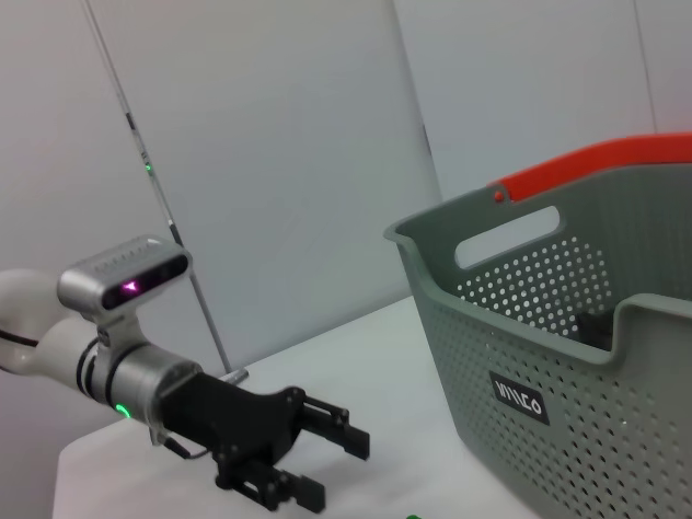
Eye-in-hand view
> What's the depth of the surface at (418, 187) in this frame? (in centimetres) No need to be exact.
96 centimetres
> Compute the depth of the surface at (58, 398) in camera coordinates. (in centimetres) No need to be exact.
87 centimetres
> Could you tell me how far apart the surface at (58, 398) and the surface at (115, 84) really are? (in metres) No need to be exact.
0.41 metres
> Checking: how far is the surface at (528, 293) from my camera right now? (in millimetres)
607 millimetres
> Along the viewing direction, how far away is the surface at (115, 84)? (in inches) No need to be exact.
32 inches
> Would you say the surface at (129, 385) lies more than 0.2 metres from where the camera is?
Yep
